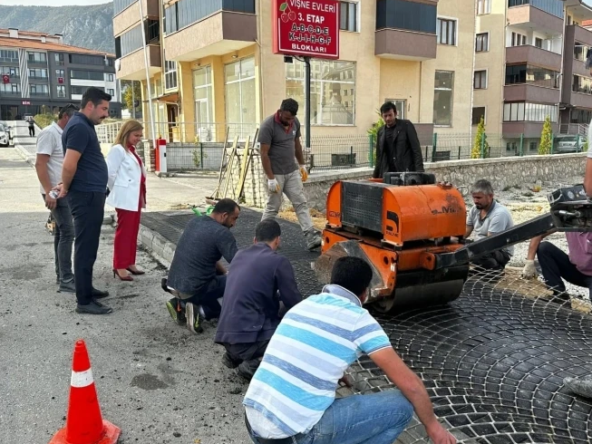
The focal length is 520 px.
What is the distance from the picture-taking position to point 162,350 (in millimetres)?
4094

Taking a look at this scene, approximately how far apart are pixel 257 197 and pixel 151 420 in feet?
25.1

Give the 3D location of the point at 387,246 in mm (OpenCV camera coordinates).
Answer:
(704, 184, 4044)

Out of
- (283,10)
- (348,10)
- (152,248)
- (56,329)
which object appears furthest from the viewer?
(348,10)

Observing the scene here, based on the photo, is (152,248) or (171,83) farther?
(171,83)

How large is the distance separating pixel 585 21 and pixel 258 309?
61246 millimetres

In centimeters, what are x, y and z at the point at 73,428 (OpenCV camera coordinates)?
(-117, 108, 276)

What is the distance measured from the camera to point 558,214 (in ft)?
9.26

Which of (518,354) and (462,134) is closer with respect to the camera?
(518,354)

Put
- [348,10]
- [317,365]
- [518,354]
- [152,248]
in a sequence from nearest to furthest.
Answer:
[317,365]
[518,354]
[152,248]
[348,10]

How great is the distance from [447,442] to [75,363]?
1.88 meters

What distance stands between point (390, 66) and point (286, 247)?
20070 mm

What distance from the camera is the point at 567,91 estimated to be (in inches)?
1625

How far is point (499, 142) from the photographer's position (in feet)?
87.9

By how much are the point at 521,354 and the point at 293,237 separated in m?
4.18

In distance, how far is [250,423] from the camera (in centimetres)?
221

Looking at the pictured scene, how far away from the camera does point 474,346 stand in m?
3.86

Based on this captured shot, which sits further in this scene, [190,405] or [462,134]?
[462,134]

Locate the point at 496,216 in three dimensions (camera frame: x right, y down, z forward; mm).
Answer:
(2097, -62, 5508)

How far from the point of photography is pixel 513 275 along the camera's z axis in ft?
19.0

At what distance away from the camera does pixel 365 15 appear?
23.6 m

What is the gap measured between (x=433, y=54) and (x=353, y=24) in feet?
14.8

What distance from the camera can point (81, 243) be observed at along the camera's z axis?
470cm
